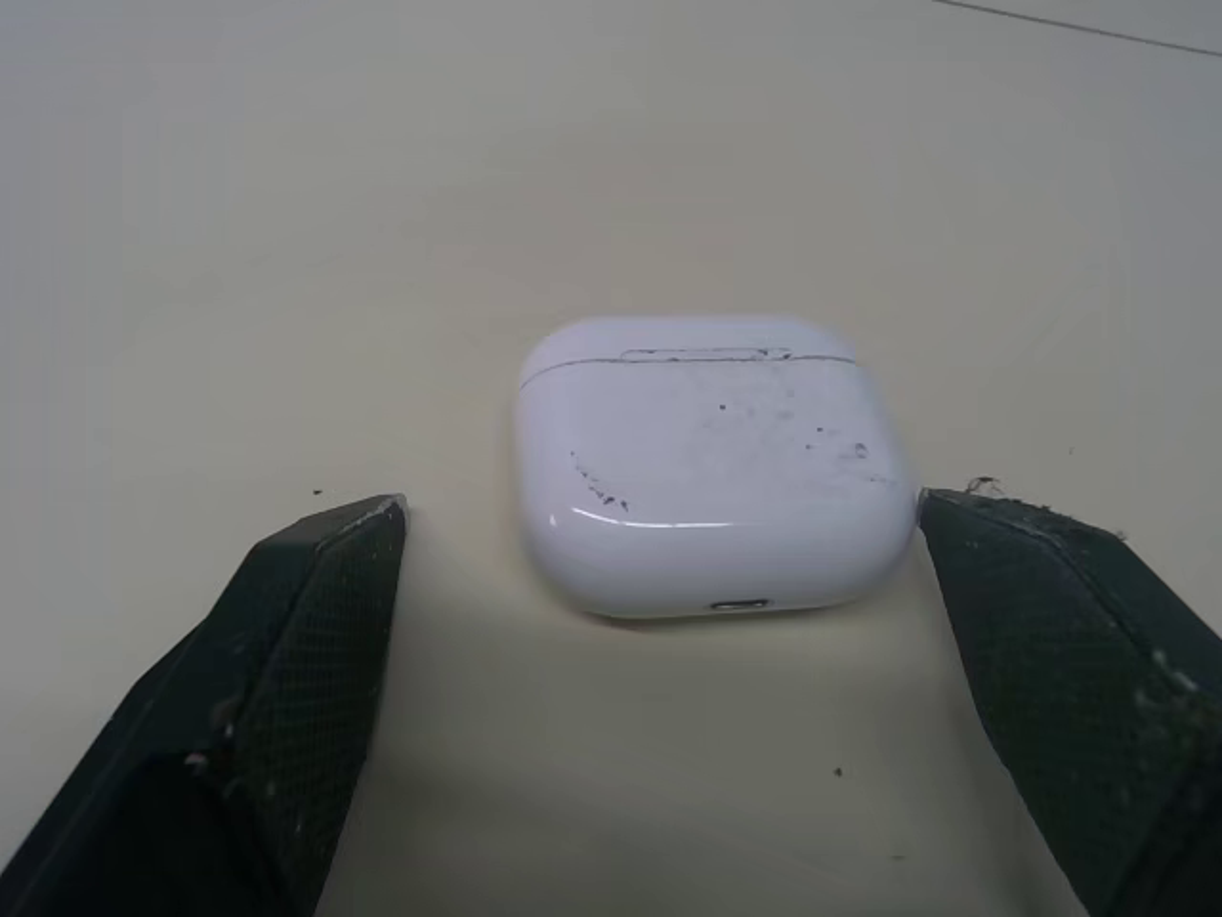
Planning a pinch grasp: is the case narrower than the 0.096 meters finger gap? Write 1 for yes and 0 for no.
Answer:
1
Guess how far the case is from the lens.
Answer:
around 0.093 meters
